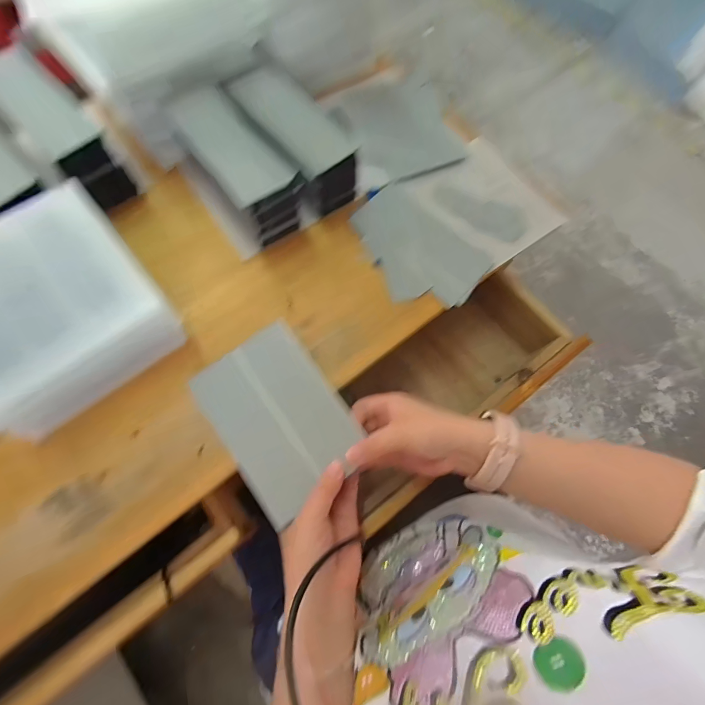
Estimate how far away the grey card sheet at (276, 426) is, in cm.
33.1
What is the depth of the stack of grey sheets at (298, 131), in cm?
40.4
